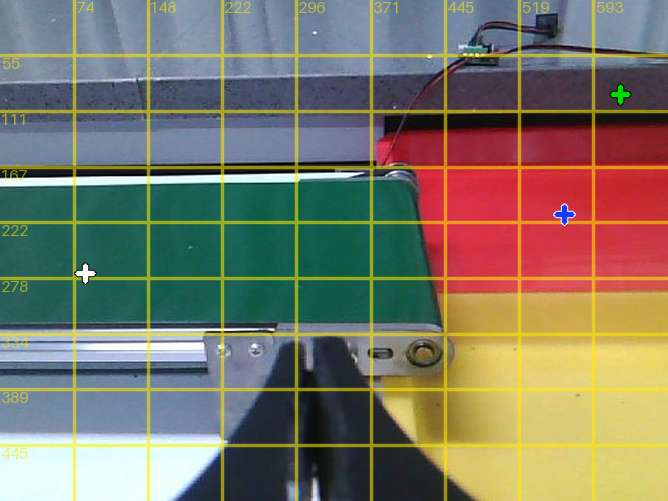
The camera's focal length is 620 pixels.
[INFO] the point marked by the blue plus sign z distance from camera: 504mm
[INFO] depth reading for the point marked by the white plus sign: 331mm
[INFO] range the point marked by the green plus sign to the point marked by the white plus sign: 450mm
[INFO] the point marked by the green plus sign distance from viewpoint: 536mm
